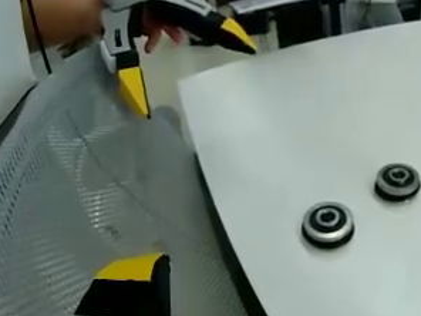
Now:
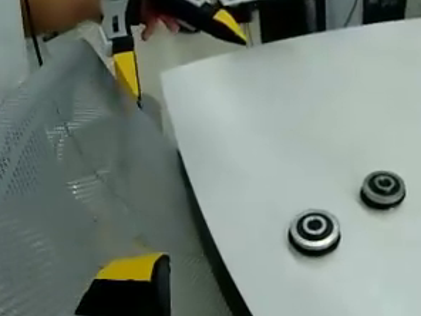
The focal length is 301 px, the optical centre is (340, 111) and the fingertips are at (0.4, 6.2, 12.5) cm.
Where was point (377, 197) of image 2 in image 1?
[391, 189]
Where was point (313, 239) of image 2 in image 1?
[326, 231]
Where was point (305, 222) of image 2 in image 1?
[318, 215]
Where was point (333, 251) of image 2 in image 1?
[346, 243]
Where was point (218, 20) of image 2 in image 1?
[225, 29]
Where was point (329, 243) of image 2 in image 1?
[343, 235]
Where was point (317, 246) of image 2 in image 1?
[330, 238]
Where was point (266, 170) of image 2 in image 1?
[281, 167]
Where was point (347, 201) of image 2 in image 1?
[361, 193]
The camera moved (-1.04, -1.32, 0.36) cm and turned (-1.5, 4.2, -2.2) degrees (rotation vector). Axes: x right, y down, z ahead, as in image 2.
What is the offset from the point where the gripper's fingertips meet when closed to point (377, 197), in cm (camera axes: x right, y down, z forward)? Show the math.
In image 1: (391, 189)
Lens distortion: small
With the camera's turn undone = (391, 189) rotated by (1.5, -4.2, 2.2) degrees = (365, 181)
Disparity in y = 181 - 197 = -16 px
Pixels from centre = 181 - 111 = 70 px
Depth = (focal length * move down - pixels from centre * move ahead) / disparity = (301 * (-1.32) - 70 * 0.36) / (-16) = (-397.32 - 25.2) / (-16) = -422.52 / (-16) = 26.4 cm
Right of the camera ≈ 3.3 cm
Down from the camera ≈ 7.8 cm
Offset = (right, down, depth) - fingertips = (3.3, 7.8, 26.4) - (0.4, 6.2, 12.5) = (2.9, 1.6, 13.9) cm
If I closed now, would that point be between the fingertips? no
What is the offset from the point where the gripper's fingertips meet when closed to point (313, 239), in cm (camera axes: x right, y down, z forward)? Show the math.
In image 1: (326, 231)
Lens distortion: too large to triangulate
Estimated depth ≈ 22.7 cm
Right of the camera ≈ -2.2 cm
Down from the camera ≈ 10.4 cm
Offset = (right, down, depth) - fingertips = (-2.2, 10.4, 22.7) - (0.4, 6.2, 12.5) = (-2.6, 4.2, 10.2) cm
If I closed now, would that point be between the fingertips? no
